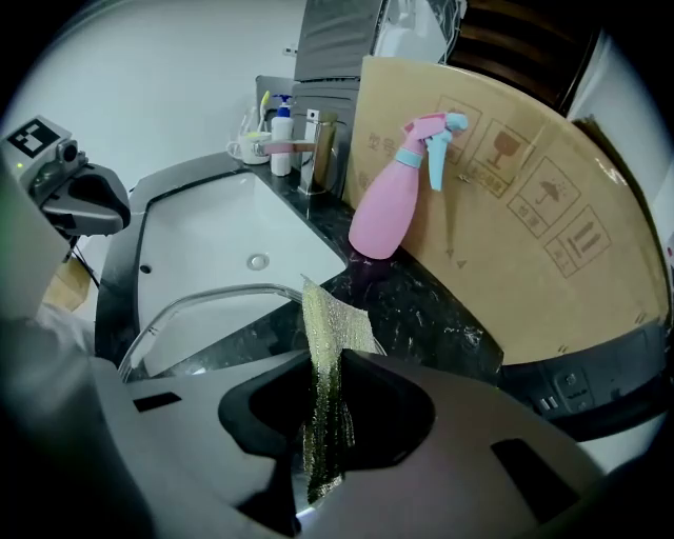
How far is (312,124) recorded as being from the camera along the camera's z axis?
0.749ft

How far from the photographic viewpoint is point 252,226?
0.875ft

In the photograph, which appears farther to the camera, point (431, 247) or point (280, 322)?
point (431, 247)

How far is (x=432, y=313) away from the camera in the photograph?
204 mm

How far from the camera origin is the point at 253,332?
14.4 cm

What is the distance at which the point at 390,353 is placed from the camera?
16.0cm

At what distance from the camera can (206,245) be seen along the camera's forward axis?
227 millimetres

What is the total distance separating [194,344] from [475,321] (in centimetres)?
38.6

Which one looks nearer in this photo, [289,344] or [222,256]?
[289,344]

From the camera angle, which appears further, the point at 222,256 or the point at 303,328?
the point at 222,256

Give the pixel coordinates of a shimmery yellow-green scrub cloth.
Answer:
(319,400)

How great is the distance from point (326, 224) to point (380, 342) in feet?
0.690

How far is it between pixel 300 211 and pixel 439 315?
0.981 feet

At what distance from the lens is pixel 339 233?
27.2cm

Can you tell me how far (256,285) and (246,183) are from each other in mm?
336

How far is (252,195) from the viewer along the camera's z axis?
1.065ft

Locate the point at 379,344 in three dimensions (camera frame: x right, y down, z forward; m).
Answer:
(0.049, 0.083, 0.162)

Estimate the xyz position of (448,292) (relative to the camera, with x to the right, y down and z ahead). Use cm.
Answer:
(19.2, 3.8, 23.5)
